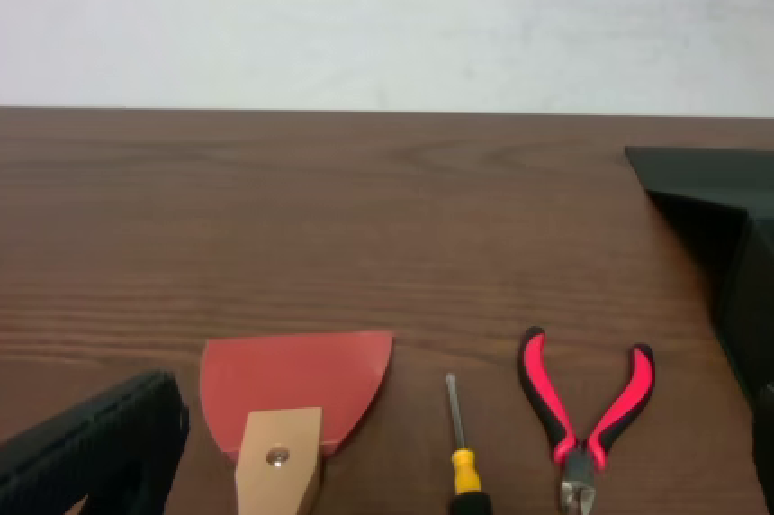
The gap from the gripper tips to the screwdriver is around 17.3cm.
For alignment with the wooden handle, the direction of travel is left.
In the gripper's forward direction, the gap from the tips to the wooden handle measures 10.8cm.
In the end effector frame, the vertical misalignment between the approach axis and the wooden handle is 14.3cm down.
